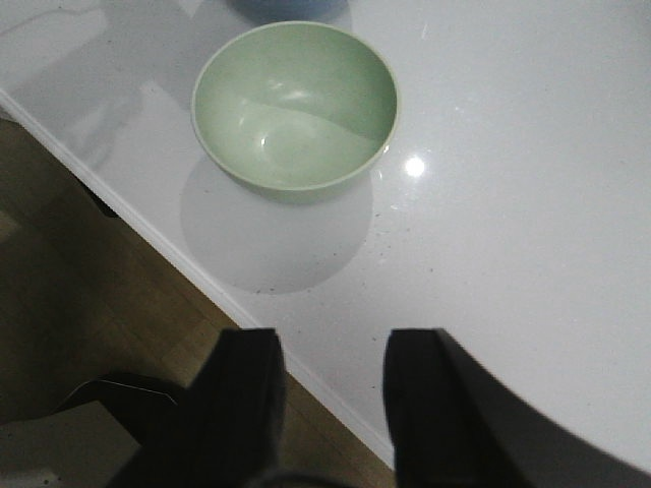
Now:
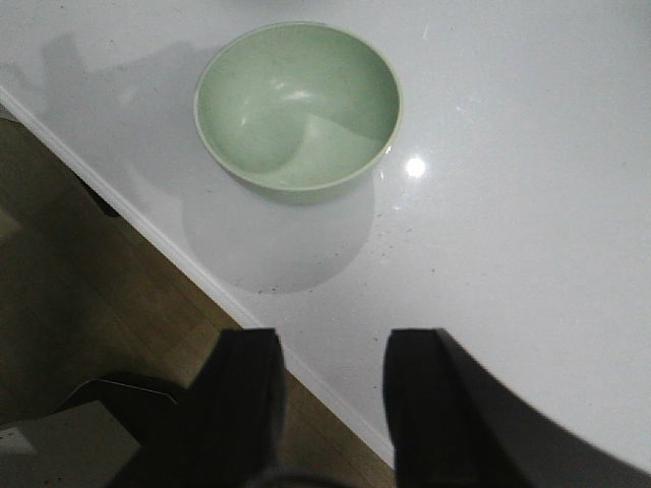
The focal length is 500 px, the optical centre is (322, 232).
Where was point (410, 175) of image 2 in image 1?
[408, 175]
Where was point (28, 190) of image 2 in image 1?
[28, 191]
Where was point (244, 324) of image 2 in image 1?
[243, 325]
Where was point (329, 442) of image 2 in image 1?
[328, 443]
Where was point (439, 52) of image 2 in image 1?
[438, 51]
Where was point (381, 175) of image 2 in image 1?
[380, 175]
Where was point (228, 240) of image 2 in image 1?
[226, 240]
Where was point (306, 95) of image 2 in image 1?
[304, 95]
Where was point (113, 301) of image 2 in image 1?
[112, 302]
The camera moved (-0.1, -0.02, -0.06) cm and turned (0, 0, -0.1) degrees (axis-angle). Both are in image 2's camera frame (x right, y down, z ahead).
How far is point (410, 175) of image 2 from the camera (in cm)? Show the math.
In image 1: (408, 175)
Lens distortion: small
Corrected for the turn = (408, 175) rotated by (0, 0, 0.1) degrees = (408, 175)
Shift in x = 408 − 410 = -2 px, too small to triangulate
Depth ≈ 36.7 cm
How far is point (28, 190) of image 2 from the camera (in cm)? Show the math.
In image 1: (28, 191)
Lens distortion: small
Corrected for the turn = (28, 191) rotated by (0, 0, 0.1) degrees = (28, 190)
Shift in x = 28 − 28 = 0 px, too small to triangulate
Depth ≈ 127.0 cm
